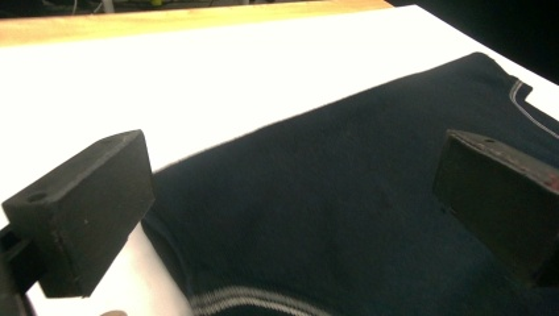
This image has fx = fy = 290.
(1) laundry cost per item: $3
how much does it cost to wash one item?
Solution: it costs $3 to wash one item.
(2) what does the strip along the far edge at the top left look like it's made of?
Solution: light-coloured wood
(3) how far the spot at x=67, y=70 from the dark sweater @ x=343, y=198
Give it in millimetres.
Solution: Approx. 277 mm.
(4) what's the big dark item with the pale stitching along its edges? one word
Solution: garment
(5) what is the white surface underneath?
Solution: the white surface is underneath a dark piece of clothing.
